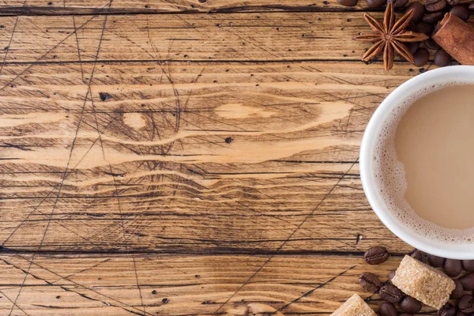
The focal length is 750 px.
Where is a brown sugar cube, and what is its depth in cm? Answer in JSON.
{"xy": [423, 282], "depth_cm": 30.5}
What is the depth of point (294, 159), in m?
0.319
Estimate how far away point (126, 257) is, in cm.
32.1
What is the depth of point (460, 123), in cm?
30.2
